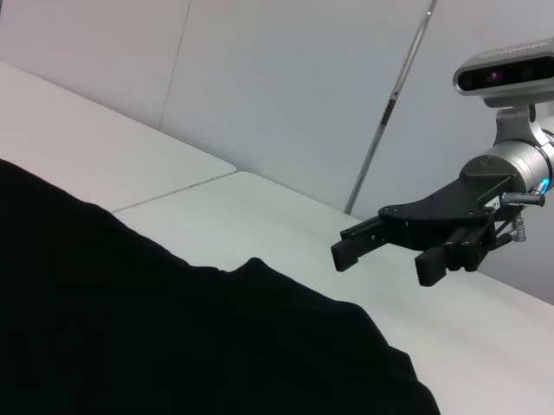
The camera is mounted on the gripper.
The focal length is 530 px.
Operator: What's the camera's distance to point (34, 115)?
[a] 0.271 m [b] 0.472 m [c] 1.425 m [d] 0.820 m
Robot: [d]
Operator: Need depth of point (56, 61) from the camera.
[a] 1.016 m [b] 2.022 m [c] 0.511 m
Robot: [a]
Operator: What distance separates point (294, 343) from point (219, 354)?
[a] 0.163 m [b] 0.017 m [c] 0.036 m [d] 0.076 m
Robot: [d]
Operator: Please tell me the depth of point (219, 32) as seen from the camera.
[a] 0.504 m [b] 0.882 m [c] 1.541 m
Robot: [b]
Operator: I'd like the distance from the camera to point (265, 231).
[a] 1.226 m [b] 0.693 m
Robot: [b]
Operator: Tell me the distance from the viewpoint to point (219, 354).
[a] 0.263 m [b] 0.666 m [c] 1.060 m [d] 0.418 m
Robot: [d]
